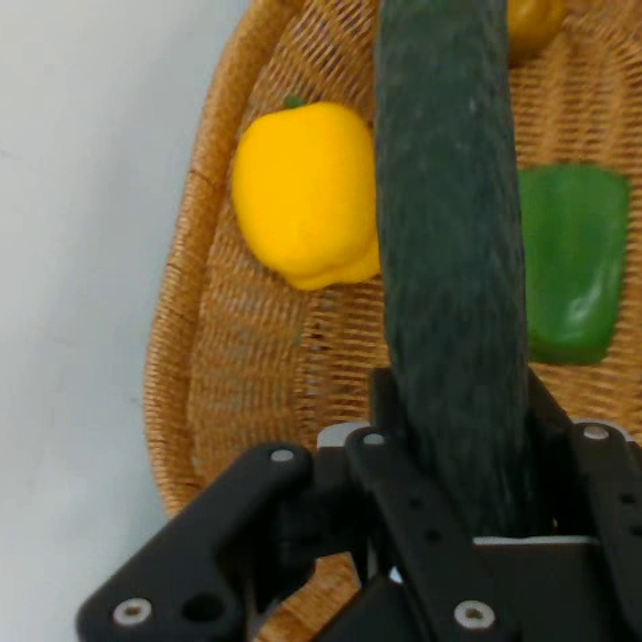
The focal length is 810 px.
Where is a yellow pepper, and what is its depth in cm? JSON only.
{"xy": [302, 163], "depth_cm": 35.5}
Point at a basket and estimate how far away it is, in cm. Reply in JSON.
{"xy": [638, 92], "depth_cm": 37.7}
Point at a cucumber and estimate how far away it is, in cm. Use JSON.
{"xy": [446, 143], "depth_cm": 15.7}
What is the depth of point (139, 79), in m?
0.48
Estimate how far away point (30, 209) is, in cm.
48.4
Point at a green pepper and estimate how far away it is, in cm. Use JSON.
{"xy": [573, 203], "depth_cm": 31.5}
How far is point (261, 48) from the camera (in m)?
0.39
